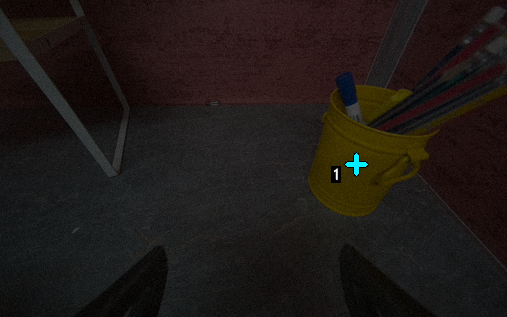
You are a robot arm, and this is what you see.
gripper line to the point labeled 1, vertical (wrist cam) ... 2 mm up
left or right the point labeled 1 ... Right
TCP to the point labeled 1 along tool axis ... 91 mm
